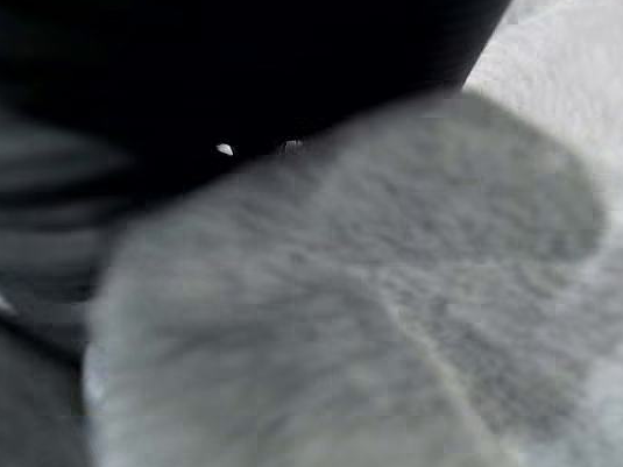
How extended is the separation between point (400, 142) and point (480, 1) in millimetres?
29

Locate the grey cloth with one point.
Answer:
(367, 352)

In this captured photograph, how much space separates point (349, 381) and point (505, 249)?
35mm

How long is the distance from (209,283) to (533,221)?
0.054m

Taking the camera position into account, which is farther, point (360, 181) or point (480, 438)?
point (360, 181)

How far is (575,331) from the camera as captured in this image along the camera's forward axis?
0.176 feet

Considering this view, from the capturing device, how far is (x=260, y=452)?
4.2 centimetres

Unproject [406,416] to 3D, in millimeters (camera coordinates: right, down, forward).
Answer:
(12, 22, 43)

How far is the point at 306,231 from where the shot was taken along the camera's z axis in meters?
0.060

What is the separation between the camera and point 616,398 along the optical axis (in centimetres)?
4.8

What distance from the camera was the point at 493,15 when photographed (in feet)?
0.241

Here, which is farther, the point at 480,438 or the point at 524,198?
the point at 524,198

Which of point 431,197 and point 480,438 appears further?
point 431,197

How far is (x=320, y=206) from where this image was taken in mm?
61

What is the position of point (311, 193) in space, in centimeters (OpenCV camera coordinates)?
(0.0, -0.7, 6.3)

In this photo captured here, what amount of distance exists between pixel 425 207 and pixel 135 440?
0.054 m

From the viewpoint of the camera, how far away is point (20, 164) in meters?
0.055

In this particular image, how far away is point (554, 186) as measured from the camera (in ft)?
0.212
